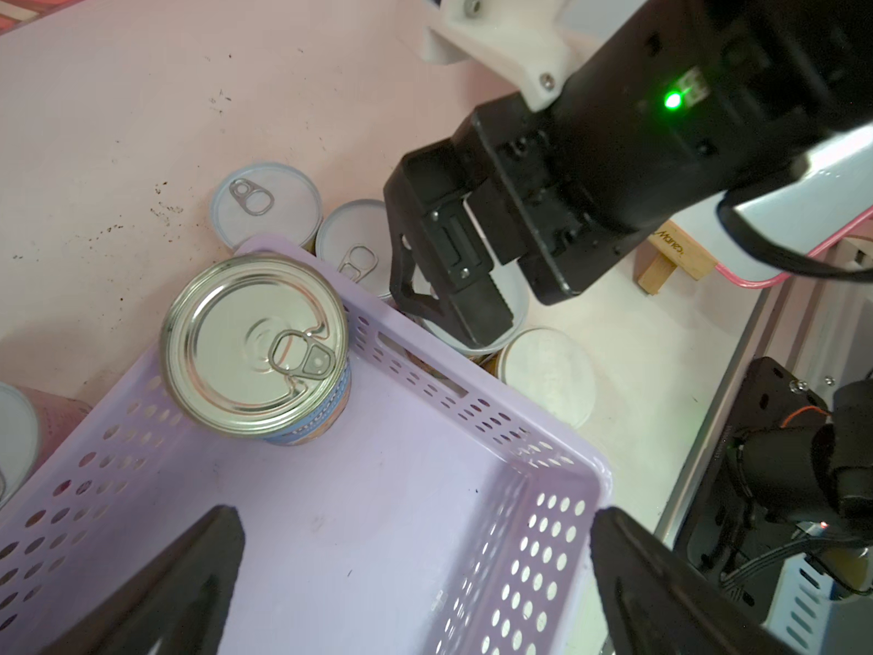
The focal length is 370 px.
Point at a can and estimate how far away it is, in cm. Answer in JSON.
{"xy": [253, 336], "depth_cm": 18.0}
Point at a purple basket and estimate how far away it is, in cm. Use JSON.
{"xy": [418, 523], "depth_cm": 26.1}
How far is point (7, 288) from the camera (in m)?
0.273
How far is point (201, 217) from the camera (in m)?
0.315
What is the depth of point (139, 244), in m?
0.298
